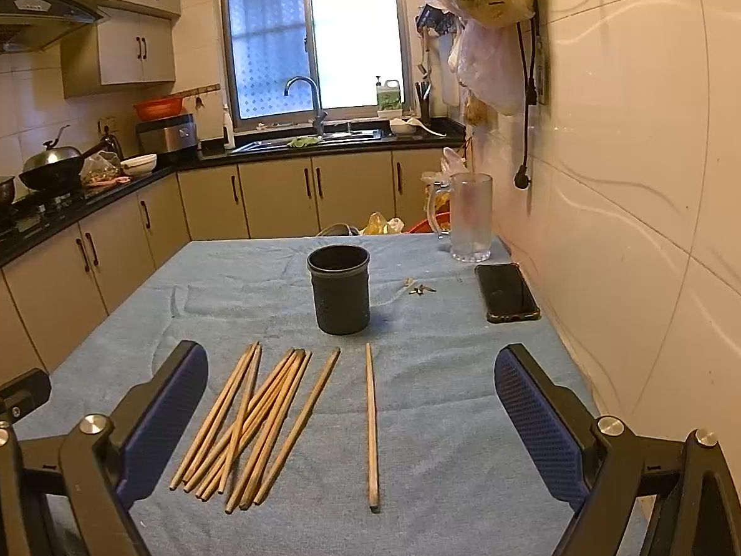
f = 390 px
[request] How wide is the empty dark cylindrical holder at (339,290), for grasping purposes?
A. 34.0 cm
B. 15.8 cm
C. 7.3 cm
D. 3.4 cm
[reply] C
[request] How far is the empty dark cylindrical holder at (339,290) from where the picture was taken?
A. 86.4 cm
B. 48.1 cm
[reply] B
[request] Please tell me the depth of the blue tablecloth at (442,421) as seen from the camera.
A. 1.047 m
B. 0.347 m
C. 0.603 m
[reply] B
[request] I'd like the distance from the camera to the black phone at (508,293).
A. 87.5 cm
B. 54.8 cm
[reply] B
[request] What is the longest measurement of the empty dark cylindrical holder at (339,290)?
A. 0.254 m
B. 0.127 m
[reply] B
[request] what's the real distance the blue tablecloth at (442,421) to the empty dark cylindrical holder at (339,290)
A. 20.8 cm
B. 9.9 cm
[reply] A
